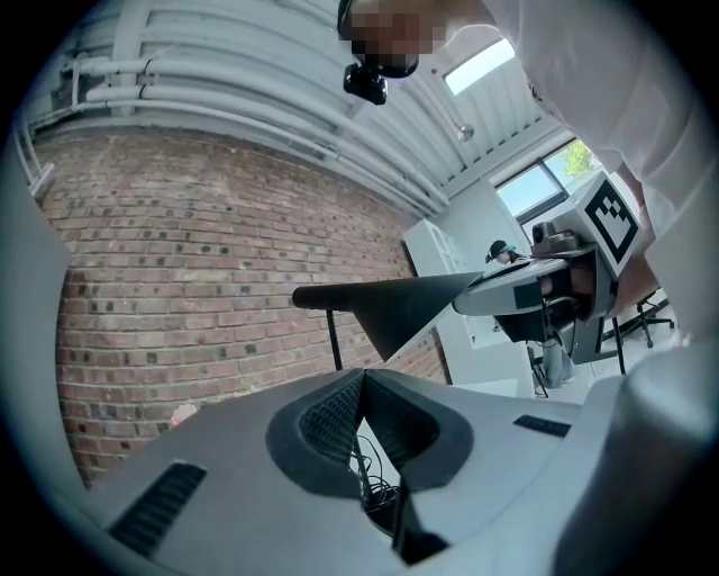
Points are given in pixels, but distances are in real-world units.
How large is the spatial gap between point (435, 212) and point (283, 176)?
2218 mm

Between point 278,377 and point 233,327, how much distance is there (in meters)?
0.25

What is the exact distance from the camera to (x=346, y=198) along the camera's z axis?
1329 millimetres

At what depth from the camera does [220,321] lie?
1.661ft

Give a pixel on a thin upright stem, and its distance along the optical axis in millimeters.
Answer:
(334, 336), 268 millimeters

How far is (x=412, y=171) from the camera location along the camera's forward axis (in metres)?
1.57

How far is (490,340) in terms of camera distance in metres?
1.15

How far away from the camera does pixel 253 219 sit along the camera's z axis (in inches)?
28.53

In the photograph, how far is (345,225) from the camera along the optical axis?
116.9cm

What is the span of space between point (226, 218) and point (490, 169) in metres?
3.06

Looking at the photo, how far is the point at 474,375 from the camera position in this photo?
107.7cm

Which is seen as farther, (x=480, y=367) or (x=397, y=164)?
(x=397, y=164)

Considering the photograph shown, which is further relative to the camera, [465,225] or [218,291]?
[465,225]

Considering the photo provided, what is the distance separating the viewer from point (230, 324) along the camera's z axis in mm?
527

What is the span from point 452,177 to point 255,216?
278.6cm

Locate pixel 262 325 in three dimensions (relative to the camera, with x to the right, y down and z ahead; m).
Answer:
(-0.392, 0.152, 0.604)

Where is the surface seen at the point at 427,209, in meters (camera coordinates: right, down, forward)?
(0.976, -1.154, 2.305)

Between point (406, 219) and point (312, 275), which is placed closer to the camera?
point (312, 275)
